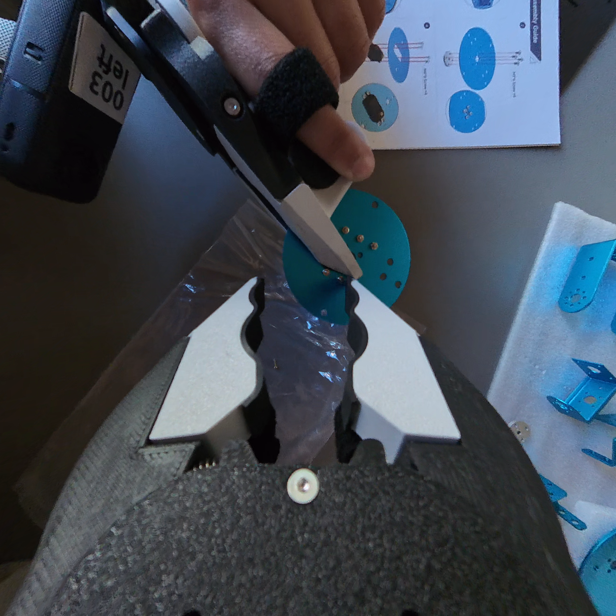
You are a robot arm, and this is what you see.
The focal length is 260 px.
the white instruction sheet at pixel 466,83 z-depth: 22.2 cm
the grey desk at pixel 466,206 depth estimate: 22.6 cm
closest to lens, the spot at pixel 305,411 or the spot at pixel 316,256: the spot at pixel 316,256
